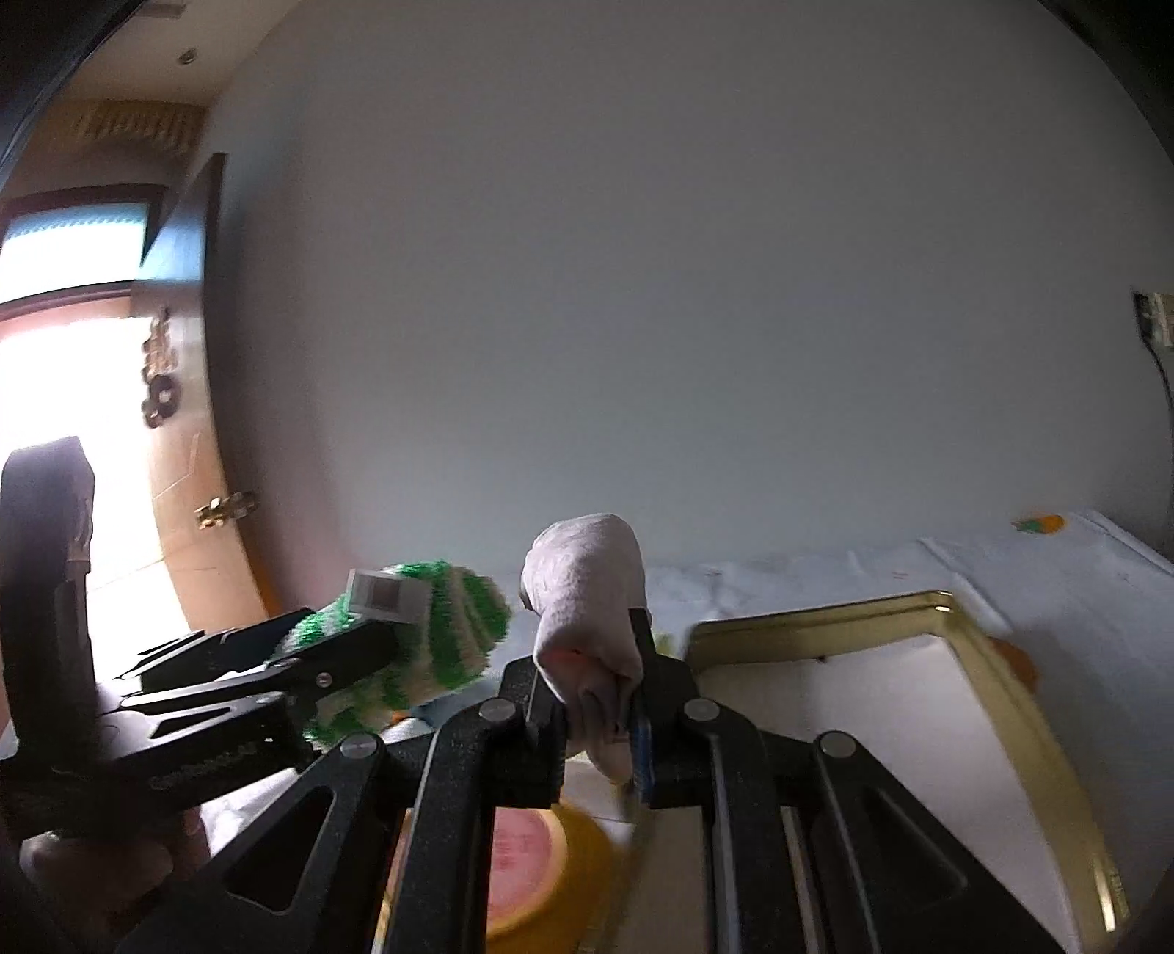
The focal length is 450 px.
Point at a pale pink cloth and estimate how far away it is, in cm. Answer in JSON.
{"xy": [585, 568], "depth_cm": 10.9}
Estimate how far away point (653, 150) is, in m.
0.427
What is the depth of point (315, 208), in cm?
62.7
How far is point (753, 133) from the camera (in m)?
0.379
